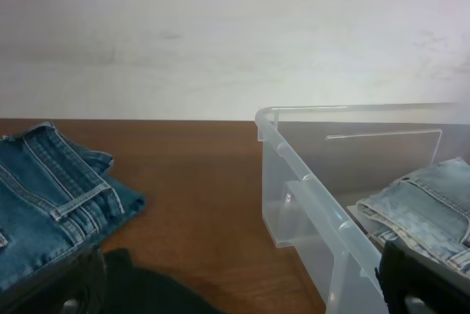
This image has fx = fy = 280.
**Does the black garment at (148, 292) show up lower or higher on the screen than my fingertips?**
lower

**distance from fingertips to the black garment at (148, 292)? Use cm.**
20

